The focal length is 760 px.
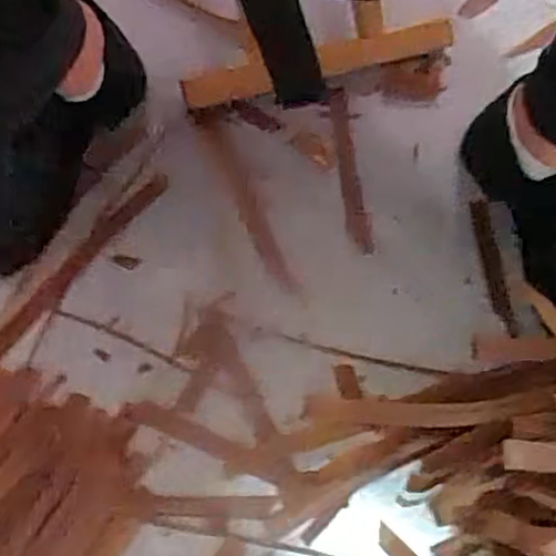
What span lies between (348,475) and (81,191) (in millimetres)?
339

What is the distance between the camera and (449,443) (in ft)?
1.804

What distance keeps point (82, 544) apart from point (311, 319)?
0.798ft

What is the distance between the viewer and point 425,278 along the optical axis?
0.642m

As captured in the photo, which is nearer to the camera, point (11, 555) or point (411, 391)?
point (11, 555)

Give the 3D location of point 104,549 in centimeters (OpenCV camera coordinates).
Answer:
(-12.1, 19.0, 53.1)

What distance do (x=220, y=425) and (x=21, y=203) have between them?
0.260 metres

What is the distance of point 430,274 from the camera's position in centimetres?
64.3

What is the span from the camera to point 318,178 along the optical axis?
0.690m

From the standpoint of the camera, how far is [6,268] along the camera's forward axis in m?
0.641

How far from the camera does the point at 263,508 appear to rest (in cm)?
55.3

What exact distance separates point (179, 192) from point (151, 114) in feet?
0.282

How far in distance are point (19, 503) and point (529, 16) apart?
0.675 metres

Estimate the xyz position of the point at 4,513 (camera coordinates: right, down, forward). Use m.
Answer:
(-0.193, 0.167, 0.544)

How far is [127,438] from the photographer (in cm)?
57.7

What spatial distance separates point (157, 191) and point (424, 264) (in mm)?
242

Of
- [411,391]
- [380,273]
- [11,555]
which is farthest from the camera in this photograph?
[380,273]

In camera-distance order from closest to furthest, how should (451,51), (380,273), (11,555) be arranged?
1. (11,555)
2. (380,273)
3. (451,51)

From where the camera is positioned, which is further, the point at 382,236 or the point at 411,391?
the point at 382,236

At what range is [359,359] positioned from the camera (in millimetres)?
603

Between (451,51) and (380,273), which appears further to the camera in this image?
(451,51)

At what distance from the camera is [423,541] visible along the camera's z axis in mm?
535

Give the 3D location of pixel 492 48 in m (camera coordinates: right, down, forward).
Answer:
(0.217, -0.232, 0.761)
